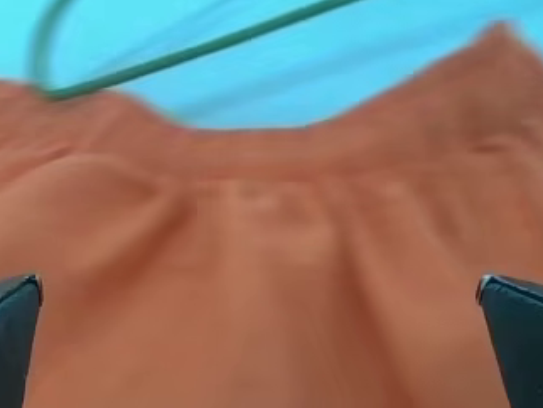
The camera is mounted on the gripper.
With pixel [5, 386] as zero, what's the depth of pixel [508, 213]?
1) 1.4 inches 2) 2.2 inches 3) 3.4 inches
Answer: 3
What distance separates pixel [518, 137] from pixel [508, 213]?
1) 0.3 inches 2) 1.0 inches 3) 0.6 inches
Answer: 2
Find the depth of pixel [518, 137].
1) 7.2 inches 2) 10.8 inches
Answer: 1
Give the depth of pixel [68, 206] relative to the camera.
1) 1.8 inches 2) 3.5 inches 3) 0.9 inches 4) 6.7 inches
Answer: 4
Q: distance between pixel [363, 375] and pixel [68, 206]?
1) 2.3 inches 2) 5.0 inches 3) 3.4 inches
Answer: 3
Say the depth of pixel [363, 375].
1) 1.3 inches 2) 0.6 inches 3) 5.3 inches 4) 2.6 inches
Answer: 3
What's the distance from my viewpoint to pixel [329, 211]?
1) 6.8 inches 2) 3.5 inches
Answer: 1
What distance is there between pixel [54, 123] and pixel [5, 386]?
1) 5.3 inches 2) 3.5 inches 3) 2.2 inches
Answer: 1
